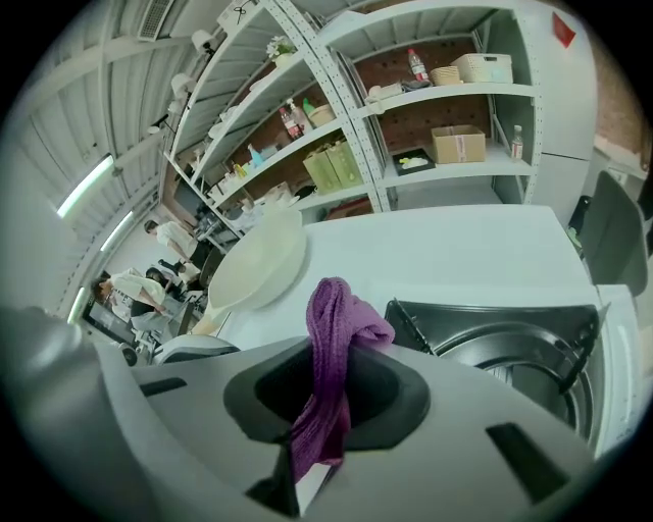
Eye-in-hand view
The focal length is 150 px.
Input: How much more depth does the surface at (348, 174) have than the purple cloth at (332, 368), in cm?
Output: approx. 84.3 centimetres
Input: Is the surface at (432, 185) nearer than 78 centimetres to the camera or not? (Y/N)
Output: N
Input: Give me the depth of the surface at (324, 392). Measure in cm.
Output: approx. 8.3 centimetres
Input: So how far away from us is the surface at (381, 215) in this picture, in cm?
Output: approx. 35.6 centimetres
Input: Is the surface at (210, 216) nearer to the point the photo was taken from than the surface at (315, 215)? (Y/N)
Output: N
